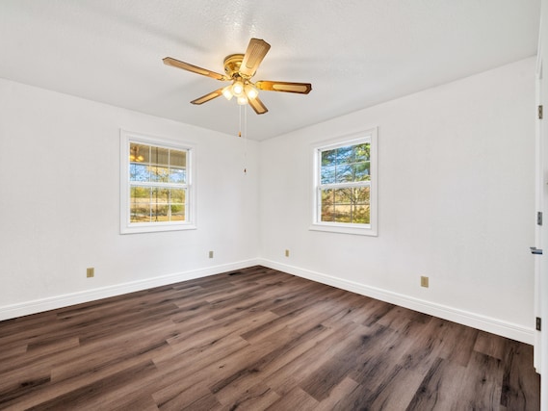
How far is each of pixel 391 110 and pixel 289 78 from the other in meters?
1.35

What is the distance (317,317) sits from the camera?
2624mm

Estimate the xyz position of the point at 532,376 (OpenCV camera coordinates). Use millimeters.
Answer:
(1764, 1173, 1729)

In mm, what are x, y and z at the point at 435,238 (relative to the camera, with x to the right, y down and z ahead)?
(1694, 343, 2639)

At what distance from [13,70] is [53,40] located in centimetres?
87

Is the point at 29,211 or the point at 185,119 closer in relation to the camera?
the point at 29,211

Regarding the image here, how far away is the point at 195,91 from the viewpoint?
2.75 m

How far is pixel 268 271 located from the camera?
169 inches

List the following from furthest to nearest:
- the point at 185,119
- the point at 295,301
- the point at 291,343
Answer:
the point at 185,119 → the point at 295,301 → the point at 291,343

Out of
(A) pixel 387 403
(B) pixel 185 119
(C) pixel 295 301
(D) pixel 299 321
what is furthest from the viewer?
(B) pixel 185 119

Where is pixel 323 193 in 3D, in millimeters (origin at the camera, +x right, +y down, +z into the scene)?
(758, -179, 3885)

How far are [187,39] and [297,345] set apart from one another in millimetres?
2596

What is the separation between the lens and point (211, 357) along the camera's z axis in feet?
6.32

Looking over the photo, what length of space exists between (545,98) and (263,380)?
8.17 feet

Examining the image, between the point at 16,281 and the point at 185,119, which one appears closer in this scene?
the point at 16,281

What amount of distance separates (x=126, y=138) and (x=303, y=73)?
2.44m

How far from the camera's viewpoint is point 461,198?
248 centimetres

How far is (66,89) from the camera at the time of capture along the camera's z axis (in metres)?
2.70

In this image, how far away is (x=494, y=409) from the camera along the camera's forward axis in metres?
1.47

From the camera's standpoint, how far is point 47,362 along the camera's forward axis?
1.85 m

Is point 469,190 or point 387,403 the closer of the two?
point 387,403

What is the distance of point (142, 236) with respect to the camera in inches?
134

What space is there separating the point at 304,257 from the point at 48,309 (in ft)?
10.6
